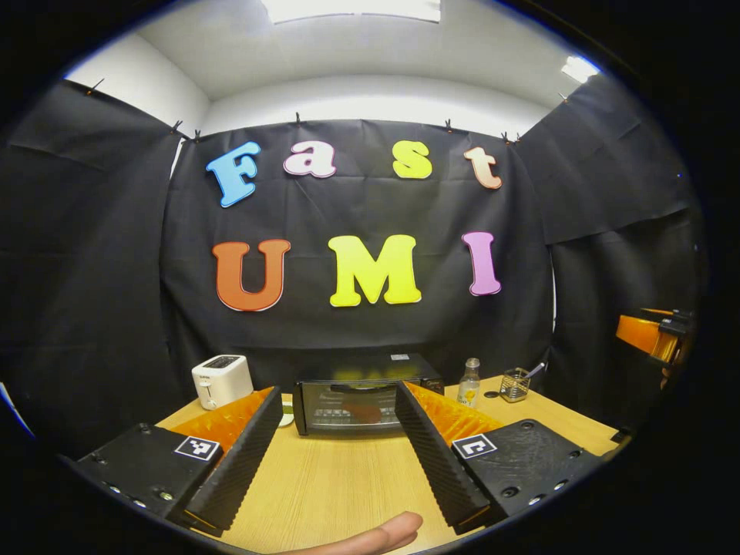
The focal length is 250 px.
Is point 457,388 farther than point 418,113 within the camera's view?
No

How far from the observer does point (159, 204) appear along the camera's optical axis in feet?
2.236

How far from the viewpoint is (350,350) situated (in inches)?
32.99

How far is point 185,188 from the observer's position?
2.549 feet

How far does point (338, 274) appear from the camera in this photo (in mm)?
873

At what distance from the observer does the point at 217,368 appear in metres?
0.562

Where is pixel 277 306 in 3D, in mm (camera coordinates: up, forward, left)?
(-118, 829, 330)

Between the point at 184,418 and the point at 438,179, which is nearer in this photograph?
the point at 184,418

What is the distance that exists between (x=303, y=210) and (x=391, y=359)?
68.7 centimetres

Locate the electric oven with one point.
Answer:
[359, 405]

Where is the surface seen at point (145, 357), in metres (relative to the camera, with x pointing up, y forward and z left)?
(-0.339, 0.577, 0.818)

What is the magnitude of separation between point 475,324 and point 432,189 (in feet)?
2.156

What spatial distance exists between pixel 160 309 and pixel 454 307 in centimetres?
114.2

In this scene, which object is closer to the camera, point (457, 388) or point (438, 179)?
point (457, 388)

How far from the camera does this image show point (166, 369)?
2.175 ft

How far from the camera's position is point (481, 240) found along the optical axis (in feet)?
3.121

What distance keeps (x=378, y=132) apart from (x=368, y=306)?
90.1 centimetres

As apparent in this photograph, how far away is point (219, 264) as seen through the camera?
0.812 meters
